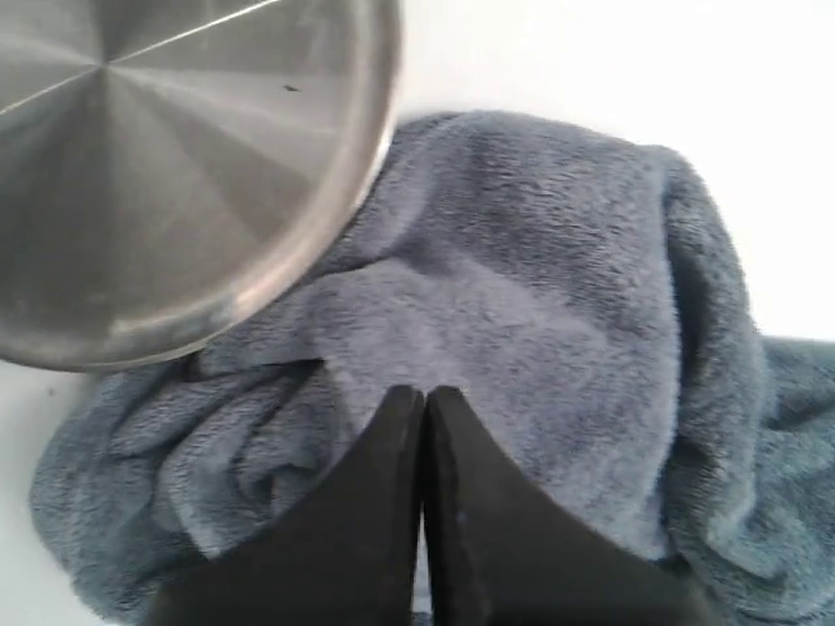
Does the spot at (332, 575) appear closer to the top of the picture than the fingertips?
no
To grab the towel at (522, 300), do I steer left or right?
right
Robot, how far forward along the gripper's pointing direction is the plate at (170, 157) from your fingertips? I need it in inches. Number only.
7.2
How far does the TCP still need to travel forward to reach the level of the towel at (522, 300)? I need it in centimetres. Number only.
9.9
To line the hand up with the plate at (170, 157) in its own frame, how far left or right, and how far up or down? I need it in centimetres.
left by 10.6, up by 2.8
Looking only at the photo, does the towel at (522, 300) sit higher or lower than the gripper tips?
higher
